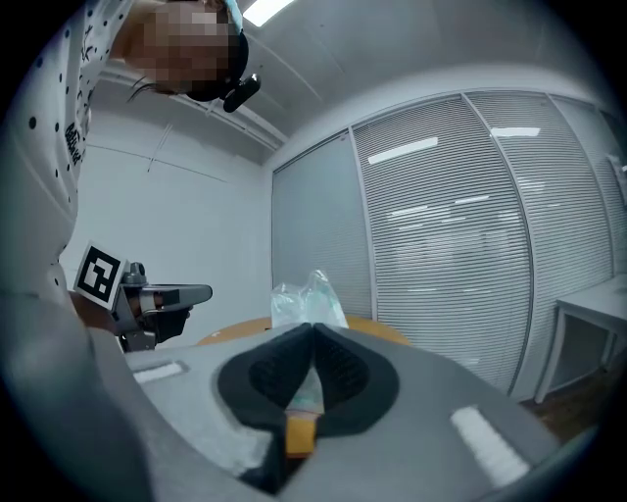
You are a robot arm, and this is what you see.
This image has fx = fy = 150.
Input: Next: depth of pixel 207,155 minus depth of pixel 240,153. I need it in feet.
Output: -1.2 ft
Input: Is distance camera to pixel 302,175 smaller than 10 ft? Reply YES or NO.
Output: YES
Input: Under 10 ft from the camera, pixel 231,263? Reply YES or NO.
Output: YES
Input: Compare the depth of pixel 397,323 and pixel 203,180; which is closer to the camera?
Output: Pixel 397,323
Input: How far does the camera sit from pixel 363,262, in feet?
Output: 3.4 ft
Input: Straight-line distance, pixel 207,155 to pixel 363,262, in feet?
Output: 6.7 ft
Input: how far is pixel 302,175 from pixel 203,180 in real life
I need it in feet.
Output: 3.6 ft
